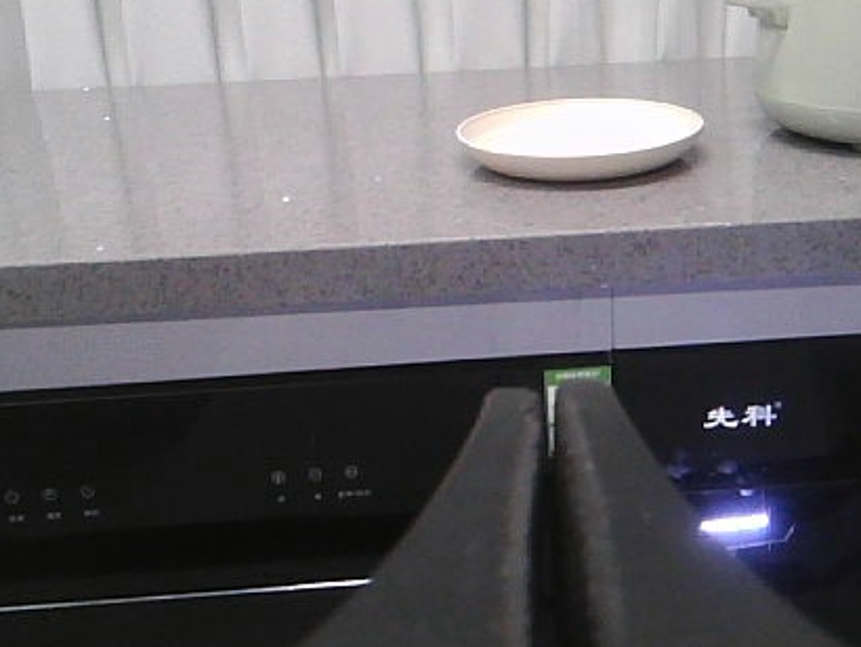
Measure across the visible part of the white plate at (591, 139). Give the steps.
Real size ≈ 18.7 cm
Edge pixels: (458, 139), (694, 139)
Apparent size = 694 - 458 = 236 px
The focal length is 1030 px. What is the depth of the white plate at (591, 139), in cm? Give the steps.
Distance = focal length · real size / apparent size = 1030 · 18.7 / 236 = 81.6 cm
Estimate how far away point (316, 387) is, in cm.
68.9
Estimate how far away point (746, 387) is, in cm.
70.9
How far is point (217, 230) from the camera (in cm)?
70.7
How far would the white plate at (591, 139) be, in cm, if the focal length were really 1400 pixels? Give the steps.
Distance = focal length · real size / apparent size = 1400 · 18.7 / 236 = 110.9 cm
